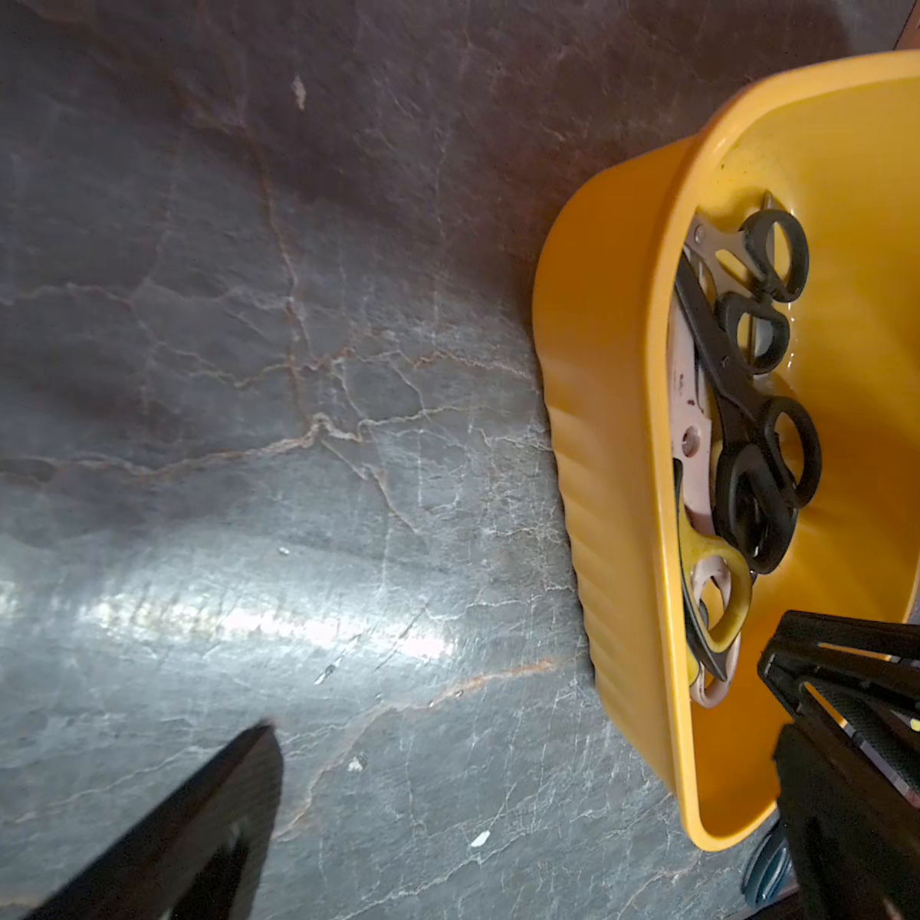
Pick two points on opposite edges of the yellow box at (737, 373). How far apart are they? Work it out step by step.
Real span ≈ 18.8 cm
Edges: (673, 790), (784, 73)
Span in the image = √((784 - 673)² + (790 - 73)²) = 726 px
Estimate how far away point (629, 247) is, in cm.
11.2
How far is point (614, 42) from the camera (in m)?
0.158
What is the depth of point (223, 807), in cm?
7.8
